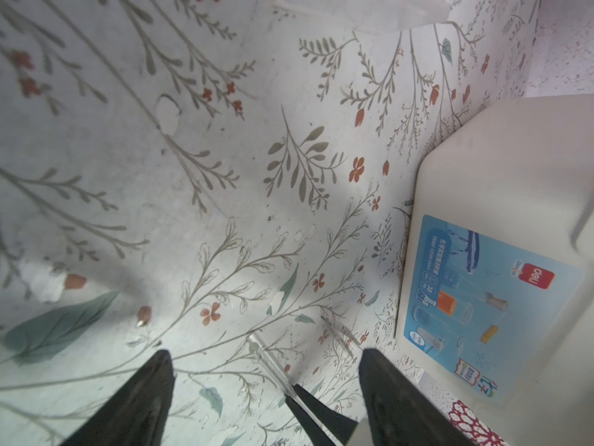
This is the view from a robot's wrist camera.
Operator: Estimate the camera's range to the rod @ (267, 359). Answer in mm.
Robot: Its depth is about 173 millimeters.
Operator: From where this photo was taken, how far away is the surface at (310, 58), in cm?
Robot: That's 11.7 centimeters.
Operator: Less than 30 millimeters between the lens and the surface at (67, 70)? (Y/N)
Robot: N
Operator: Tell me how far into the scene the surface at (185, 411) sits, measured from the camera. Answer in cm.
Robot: It's roughly 13.2 centimeters from the lens.
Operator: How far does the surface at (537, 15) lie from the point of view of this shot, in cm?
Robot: The camera is 34.0 centimeters from the surface at (537, 15).
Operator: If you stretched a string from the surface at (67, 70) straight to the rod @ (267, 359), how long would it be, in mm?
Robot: Roughly 174 millimeters.
